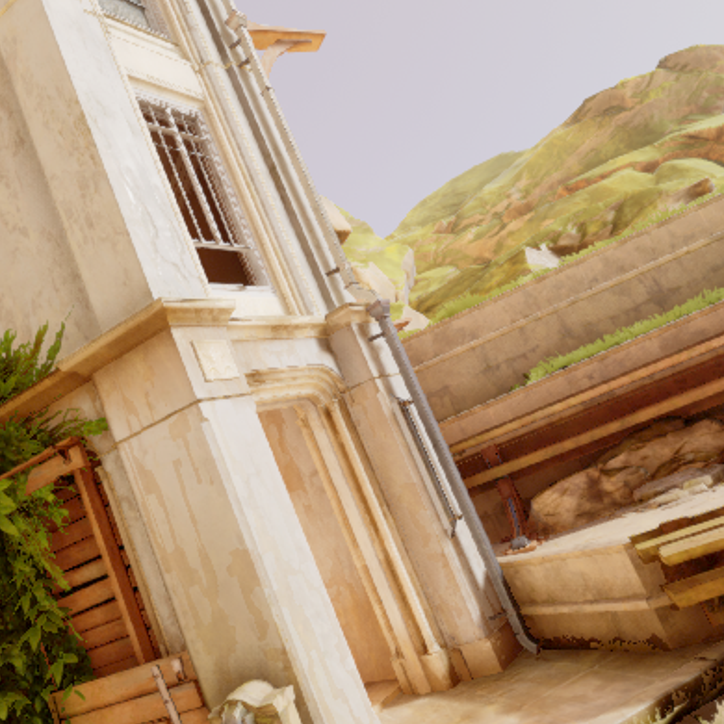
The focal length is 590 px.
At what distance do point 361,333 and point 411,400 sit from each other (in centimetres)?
105

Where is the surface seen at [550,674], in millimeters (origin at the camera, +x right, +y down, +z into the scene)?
(1876, 3160, 5922)

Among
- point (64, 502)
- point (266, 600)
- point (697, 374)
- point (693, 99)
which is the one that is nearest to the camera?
point (266, 600)

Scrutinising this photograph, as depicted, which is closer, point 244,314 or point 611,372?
point 244,314

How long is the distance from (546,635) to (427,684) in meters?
1.45

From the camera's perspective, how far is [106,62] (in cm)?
665

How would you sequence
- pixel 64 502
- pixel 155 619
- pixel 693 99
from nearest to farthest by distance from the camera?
pixel 155 619, pixel 64 502, pixel 693 99

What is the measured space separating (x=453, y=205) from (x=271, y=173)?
66.0 ft

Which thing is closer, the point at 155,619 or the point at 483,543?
the point at 155,619

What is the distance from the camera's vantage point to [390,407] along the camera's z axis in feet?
23.8

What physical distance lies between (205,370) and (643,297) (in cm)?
726

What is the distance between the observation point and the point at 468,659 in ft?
21.5

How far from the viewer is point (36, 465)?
554 centimetres

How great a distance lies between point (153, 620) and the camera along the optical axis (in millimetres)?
5204

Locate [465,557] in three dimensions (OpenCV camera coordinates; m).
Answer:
(1.19, 2.33, 6.98)

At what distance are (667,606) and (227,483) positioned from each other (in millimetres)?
4184

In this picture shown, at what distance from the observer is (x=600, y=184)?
60.6 feet

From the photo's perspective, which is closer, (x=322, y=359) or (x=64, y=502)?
(x=64, y=502)

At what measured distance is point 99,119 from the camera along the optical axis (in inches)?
236

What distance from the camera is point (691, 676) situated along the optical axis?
193 inches

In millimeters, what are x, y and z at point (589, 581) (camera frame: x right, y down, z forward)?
(2276, 2260, 6150)

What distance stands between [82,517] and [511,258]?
11308 millimetres

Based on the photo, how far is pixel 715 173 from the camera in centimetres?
1655
